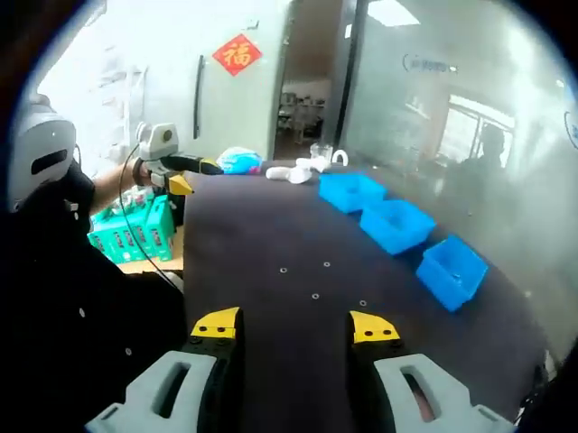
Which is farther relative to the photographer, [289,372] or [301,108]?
[301,108]

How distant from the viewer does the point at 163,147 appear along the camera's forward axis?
0.267 meters

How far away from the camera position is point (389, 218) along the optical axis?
1.449ft

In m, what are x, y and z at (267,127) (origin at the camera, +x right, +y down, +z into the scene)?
(-0.289, -0.879, 1.597)

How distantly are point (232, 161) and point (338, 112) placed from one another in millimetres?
569

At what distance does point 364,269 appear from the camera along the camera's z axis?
0.296 meters

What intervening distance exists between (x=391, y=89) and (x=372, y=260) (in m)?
0.676

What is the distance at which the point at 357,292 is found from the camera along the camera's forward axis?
25.4 cm

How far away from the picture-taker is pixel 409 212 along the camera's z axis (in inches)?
16.67

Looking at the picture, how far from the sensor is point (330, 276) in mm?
275

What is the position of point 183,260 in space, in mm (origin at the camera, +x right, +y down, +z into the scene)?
(-179, 58, 256)

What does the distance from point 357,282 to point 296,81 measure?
169.2 cm

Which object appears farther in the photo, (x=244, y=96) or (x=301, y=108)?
(x=301, y=108)

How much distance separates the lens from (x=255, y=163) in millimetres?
561

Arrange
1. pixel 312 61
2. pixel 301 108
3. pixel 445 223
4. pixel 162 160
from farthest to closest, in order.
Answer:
pixel 301 108 > pixel 312 61 > pixel 445 223 > pixel 162 160

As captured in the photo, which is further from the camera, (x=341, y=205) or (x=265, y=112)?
(x=265, y=112)

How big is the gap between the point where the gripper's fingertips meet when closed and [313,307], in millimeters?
113

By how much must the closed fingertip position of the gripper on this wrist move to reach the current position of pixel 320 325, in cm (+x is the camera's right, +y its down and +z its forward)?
(1.4, 6.7, 7.7)

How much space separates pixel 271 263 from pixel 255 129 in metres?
1.620

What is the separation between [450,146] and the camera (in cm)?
42.8

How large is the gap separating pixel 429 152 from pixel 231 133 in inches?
61.28

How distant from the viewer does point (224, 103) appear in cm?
132.4

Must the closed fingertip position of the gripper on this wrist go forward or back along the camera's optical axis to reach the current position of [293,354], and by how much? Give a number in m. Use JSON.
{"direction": "forward", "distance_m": 0.043}

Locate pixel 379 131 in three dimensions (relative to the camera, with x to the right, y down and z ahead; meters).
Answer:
(0.330, -0.376, 0.672)

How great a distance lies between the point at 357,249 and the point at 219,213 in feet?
0.933

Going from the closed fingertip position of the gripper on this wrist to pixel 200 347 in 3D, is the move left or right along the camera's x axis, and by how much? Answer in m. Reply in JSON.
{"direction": "left", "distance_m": 0.052}

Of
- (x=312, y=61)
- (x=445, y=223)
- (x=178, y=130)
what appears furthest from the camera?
(x=178, y=130)
